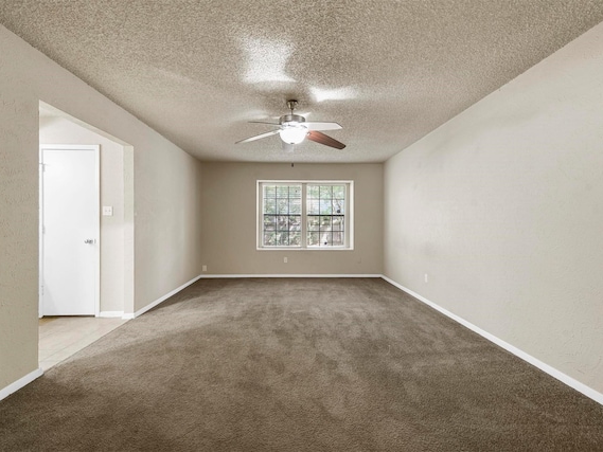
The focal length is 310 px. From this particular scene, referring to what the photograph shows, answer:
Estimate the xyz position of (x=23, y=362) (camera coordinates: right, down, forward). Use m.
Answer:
(-2.02, 0.99, 2.17)

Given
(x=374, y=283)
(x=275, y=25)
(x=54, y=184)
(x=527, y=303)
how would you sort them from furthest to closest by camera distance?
1. (x=374, y=283)
2. (x=54, y=184)
3. (x=527, y=303)
4. (x=275, y=25)

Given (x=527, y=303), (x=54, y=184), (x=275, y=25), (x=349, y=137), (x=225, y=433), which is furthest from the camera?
(x=349, y=137)

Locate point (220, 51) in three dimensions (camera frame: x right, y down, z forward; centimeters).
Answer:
(-62, -135, 233)

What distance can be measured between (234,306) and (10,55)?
11.3 feet

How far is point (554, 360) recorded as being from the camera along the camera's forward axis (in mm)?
2433

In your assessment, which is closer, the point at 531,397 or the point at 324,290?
the point at 531,397

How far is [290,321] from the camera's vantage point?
3.73m

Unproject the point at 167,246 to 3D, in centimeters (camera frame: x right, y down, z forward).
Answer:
(-217, 33, 488)

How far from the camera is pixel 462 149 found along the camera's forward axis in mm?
3735

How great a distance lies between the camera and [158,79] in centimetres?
279

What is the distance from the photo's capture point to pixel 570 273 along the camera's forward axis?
2.31 meters

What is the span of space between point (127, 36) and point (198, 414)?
258 cm

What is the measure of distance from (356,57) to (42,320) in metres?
4.58

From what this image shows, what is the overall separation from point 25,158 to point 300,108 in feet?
8.49

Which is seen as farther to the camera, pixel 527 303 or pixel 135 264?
pixel 135 264

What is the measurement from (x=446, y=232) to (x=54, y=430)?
13.9ft

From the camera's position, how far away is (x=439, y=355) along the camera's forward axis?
2785 millimetres

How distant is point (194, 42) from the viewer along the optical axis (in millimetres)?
2212

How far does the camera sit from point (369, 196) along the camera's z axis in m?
6.89

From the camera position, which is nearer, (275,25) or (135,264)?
(275,25)

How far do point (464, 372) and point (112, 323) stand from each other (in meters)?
3.73

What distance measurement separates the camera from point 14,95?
211 cm
